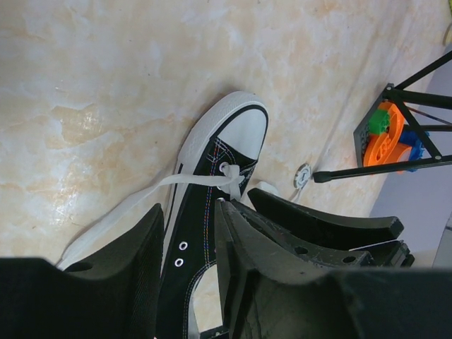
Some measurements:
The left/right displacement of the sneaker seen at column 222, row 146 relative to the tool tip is 2.5 centimeters to the right.
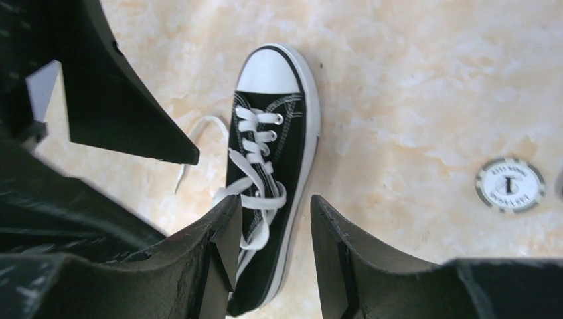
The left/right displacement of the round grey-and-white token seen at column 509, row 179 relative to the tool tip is 17.0 centimeters to the right.
